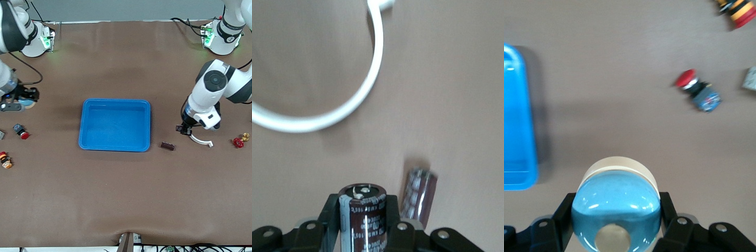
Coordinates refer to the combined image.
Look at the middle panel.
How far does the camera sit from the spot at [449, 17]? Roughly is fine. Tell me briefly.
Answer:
I'd estimate 23 cm.
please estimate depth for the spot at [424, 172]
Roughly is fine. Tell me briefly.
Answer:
That's 25 cm.
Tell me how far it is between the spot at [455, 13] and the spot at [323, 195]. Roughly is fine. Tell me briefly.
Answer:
Around 23 cm, point to point.
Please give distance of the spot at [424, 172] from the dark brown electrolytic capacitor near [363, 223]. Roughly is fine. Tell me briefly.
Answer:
It's about 13 cm.
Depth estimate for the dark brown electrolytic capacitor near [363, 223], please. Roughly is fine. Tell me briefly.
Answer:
14 cm.
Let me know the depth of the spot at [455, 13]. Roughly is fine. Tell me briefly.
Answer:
Maybe 23 cm.
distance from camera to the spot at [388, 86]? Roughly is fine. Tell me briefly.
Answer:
About 24 cm.
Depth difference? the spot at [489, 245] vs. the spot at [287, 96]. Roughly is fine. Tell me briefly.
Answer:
Roughly 5 cm farther from the camera.
